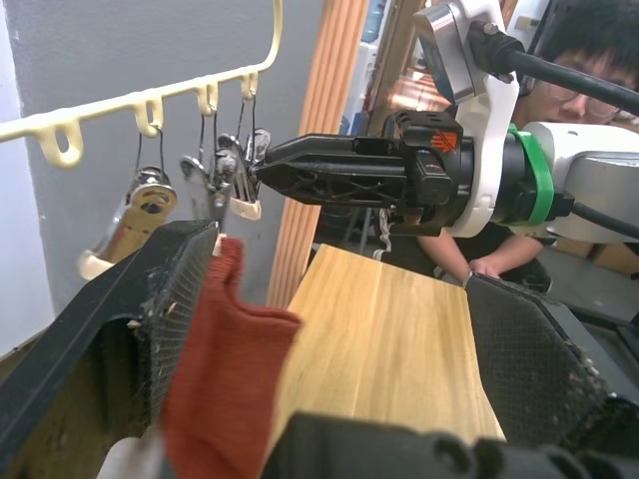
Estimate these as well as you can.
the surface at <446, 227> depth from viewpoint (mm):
206
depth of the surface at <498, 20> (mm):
151
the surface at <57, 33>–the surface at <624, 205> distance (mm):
766
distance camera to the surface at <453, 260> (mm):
919
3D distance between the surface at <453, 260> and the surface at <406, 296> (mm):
428
